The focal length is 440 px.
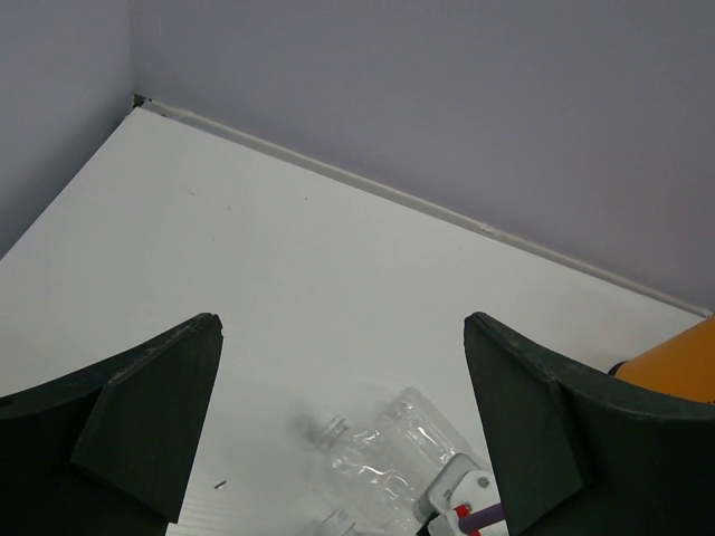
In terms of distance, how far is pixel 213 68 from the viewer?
2.074ft

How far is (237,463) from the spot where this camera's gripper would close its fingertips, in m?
0.317

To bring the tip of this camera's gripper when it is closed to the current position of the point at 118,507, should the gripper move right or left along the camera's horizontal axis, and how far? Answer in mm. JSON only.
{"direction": "left", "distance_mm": 43}

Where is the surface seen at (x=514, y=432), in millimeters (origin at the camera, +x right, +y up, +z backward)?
(38, -39, -106)

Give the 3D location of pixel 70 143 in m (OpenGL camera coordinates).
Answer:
(-0.366, 0.165, -0.546)

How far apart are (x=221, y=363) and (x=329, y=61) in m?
0.430

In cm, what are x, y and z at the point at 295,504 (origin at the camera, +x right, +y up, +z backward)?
(-6.0, -21.1, -39.9)

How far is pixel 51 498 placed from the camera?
2.76 inches

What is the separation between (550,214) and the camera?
755 mm

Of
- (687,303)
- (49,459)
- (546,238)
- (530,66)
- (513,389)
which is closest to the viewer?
(49,459)

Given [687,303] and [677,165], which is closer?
[677,165]

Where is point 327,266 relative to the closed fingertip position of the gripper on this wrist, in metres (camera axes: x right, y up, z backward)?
(-0.038, 0.027, -0.431)

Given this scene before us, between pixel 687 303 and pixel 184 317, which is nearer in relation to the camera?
pixel 184 317

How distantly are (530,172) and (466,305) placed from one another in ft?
0.819

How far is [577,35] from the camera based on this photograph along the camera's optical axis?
0.544 meters

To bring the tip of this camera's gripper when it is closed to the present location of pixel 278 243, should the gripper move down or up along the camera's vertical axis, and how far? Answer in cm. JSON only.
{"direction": "up", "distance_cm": 5.6}

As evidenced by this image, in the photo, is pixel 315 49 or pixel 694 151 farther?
pixel 694 151

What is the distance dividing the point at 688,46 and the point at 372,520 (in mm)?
665

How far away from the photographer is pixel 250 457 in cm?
40.9

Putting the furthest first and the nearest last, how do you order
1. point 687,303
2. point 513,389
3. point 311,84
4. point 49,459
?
point 687,303 → point 311,84 → point 513,389 → point 49,459

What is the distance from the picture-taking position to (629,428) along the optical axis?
6.0cm

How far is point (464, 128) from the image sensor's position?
2.153 ft

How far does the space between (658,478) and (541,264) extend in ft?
2.470

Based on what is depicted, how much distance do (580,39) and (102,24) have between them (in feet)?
1.958

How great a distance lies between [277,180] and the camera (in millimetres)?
647

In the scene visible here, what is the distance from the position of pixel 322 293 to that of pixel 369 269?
85mm

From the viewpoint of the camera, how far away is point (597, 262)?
82.2 cm
